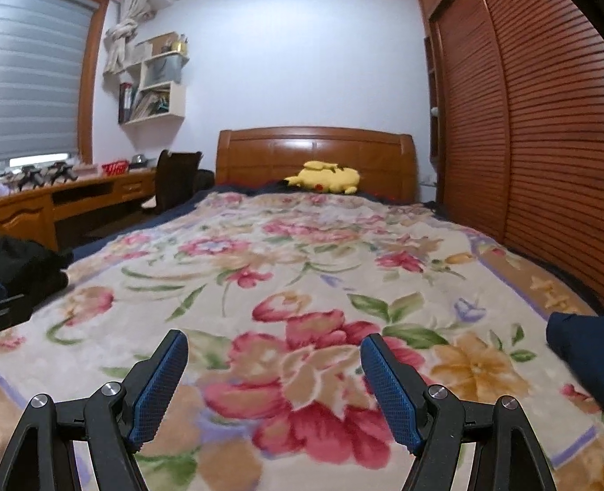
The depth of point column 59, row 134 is 123.3 cm.
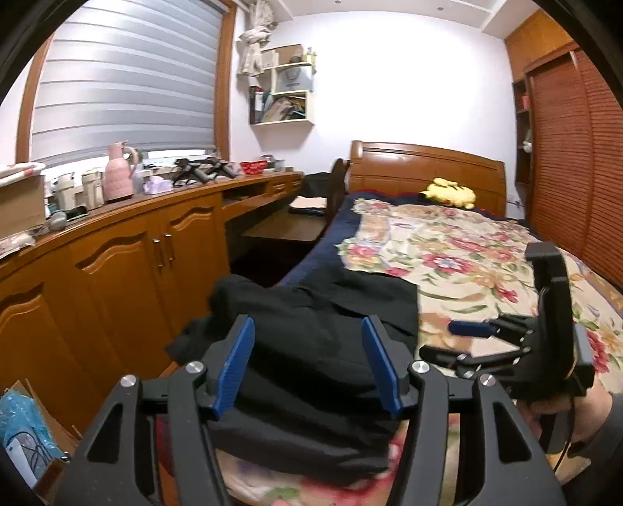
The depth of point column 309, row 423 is 17.8 cm.
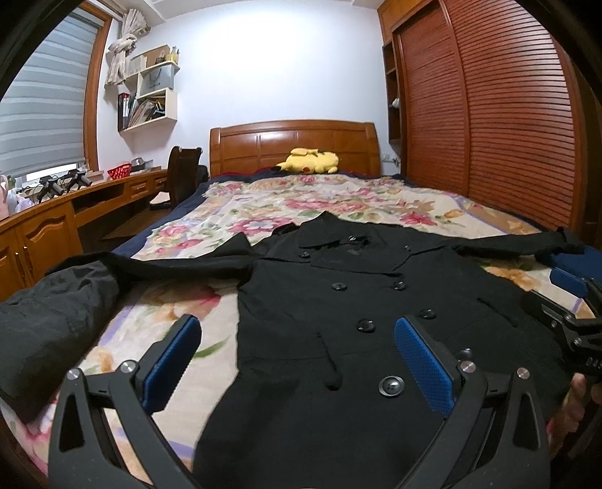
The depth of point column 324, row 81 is 167.9 cm.
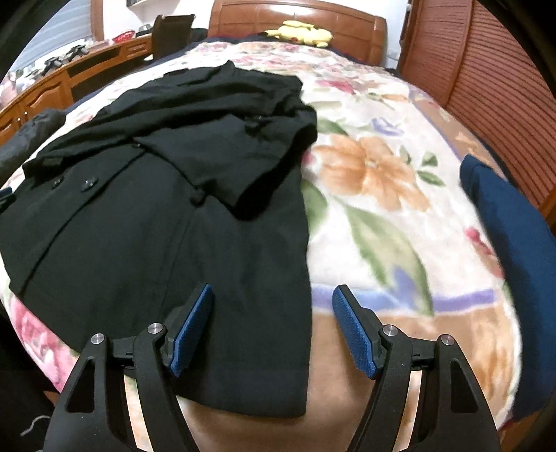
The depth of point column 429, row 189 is 22.7 cm.
